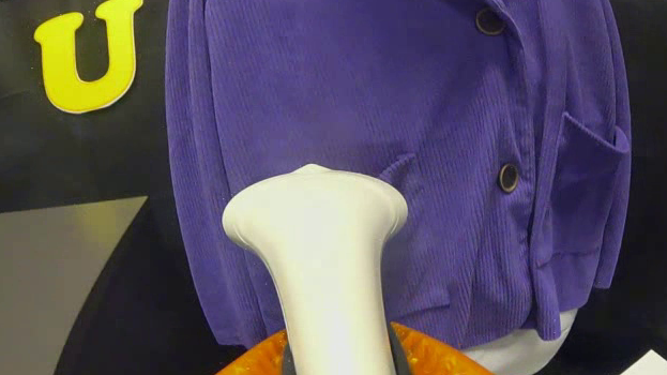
- front-most of the garment steamer near [338, 315], pixel [369, 95]: the garment steamer near [338, 315]
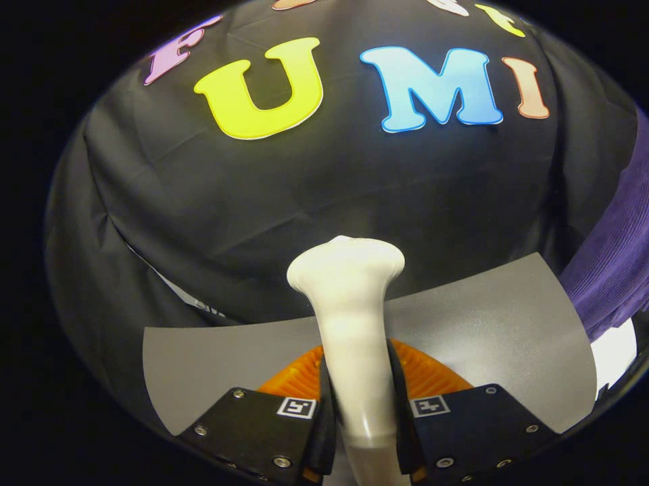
- front-most of pixel [527, 207], the garment steamer near [349, 297]: the garment steamer near [349, 297]
